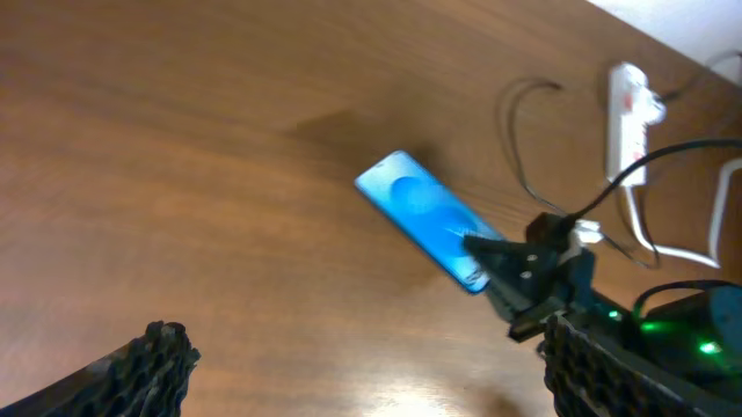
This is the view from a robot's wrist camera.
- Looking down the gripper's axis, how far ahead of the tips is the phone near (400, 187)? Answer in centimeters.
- approx. 29.8 cm
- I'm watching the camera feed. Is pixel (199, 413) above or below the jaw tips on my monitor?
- below
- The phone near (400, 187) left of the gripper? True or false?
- false
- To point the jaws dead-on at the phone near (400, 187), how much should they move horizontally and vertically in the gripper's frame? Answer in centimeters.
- right by 3.0 cm / down by 8.2 cm
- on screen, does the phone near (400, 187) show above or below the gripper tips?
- above
